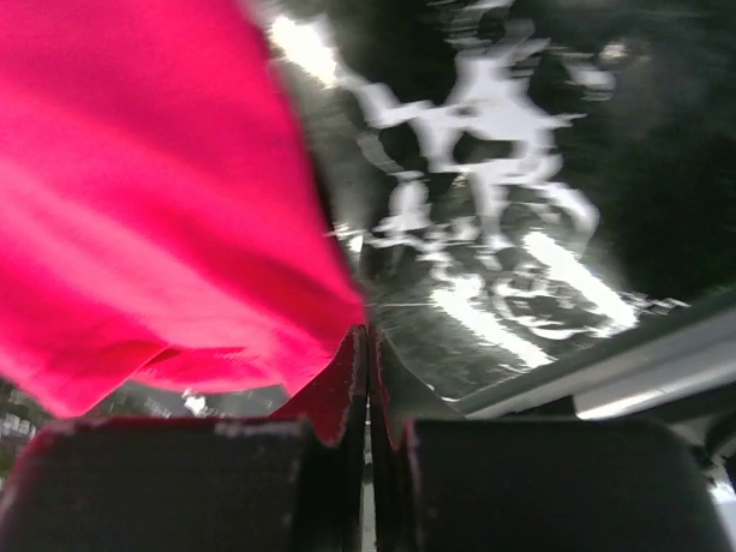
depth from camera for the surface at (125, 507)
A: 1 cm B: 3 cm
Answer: B
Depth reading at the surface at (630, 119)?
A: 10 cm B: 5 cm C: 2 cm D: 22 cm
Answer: A
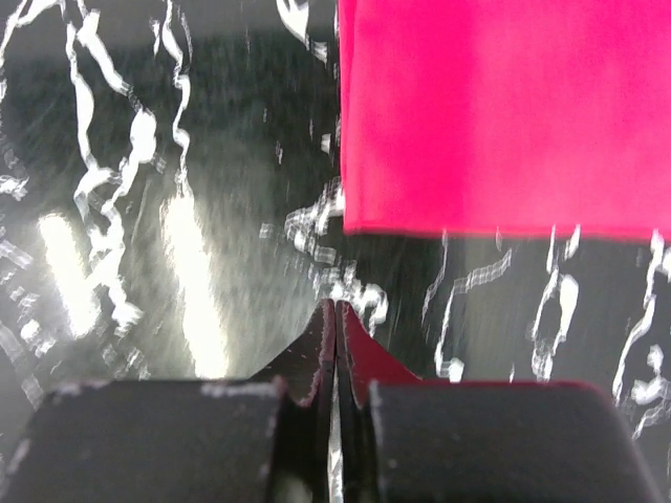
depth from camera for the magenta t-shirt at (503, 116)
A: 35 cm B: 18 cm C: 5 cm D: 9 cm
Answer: B
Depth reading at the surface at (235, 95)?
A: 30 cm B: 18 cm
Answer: B
